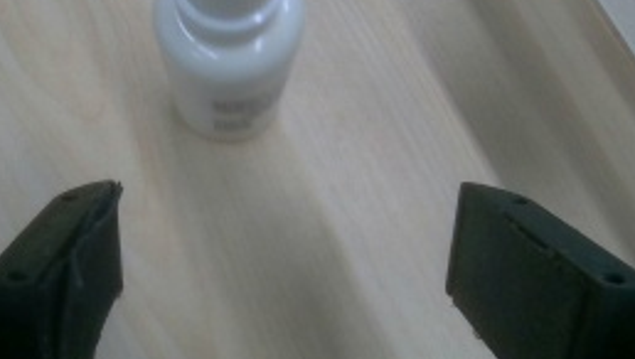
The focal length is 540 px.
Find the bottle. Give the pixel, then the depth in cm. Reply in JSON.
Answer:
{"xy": [227, 20], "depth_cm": 9.9}

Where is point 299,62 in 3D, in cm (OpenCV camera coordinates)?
(-0.6, -3.4, 15.6)

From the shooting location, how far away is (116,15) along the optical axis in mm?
148

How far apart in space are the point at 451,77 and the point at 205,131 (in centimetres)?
7.4

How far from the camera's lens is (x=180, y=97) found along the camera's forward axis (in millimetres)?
130

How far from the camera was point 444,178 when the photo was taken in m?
0.16

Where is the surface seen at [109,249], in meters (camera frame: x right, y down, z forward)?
(-0.036, 0.012, 0.088)

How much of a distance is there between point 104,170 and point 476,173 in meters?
0.10

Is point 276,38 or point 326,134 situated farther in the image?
point 326,134

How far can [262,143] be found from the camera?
0.493ft

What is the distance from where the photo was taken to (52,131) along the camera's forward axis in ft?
0.46

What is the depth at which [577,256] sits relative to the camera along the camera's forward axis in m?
0.08

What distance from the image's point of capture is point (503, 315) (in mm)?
91

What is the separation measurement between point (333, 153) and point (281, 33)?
2.02 inches

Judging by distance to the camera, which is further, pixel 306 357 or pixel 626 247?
pixel 626 247

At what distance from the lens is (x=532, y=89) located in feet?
0.55

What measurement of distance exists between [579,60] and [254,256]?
0.370ft

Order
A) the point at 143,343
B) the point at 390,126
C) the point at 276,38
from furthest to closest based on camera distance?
the point at 390,126, the point at 143,343, the point at 276,38
